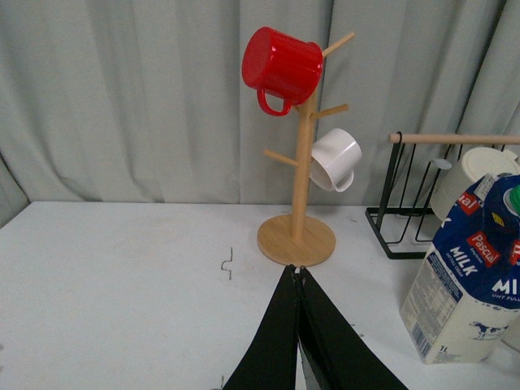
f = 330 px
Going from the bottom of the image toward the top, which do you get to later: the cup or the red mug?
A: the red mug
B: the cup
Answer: A: the red mug
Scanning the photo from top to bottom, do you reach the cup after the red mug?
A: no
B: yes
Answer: B: yes
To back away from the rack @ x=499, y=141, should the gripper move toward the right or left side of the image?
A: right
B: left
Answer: B: left
